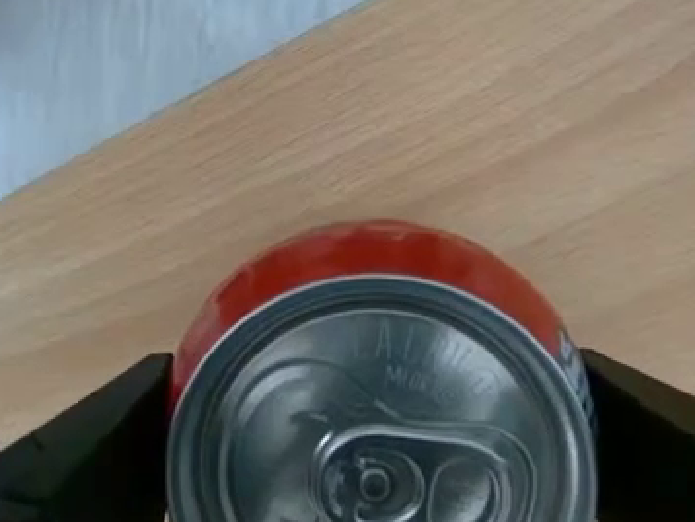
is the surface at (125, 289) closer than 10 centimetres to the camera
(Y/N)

N.

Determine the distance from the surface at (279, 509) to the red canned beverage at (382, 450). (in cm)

1.6 centimetres.

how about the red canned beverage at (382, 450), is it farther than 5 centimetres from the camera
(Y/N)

Y.

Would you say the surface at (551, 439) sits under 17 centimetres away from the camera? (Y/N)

Y.

